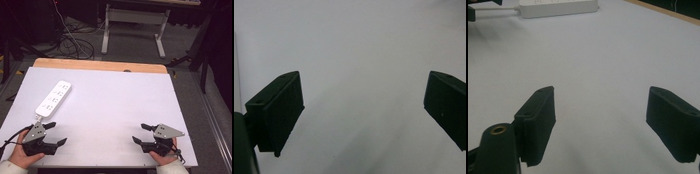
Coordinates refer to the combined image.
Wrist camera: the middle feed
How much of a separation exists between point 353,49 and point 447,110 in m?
0.161

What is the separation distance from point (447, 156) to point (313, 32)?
238mm

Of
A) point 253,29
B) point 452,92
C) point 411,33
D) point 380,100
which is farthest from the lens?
point 253,29

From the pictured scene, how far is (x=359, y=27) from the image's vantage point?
259mm

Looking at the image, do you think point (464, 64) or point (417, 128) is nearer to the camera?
point (417, 128)

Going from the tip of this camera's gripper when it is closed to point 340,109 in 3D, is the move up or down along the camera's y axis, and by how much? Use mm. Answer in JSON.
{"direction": "down", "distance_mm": 27}

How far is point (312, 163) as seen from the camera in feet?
0.422

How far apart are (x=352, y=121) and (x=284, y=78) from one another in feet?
0.266

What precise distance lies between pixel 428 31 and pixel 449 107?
206mm

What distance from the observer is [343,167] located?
126 millimetres

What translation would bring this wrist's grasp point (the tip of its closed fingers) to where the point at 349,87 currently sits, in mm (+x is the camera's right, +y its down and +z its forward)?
(-8, 5, 71)

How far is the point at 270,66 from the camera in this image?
20.5 centimetres

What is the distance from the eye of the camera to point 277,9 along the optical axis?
310mm

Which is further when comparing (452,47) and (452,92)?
(452,47)

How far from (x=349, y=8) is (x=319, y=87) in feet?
0.658

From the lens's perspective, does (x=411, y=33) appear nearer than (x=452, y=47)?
No

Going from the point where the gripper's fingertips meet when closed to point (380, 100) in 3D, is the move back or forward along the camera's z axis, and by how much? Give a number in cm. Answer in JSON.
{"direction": "forward", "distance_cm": 5.8}

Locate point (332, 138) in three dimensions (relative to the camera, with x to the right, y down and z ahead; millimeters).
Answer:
(-15, 47, 141)

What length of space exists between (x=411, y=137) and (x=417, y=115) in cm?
2.5

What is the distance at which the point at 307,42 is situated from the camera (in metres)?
0.237

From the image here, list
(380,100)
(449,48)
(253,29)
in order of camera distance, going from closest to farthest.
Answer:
1. (380,100)
2. (449,48)
3. (253,29)

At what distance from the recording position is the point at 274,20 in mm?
282

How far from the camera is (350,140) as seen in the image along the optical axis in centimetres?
13.9

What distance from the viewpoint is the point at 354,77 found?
0.188 metres

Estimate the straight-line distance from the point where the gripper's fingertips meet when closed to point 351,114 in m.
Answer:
0.059

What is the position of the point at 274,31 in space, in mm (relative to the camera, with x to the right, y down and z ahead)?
(-124, -91, 259)

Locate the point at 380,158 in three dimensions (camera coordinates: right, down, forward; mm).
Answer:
(25, 59, 129)
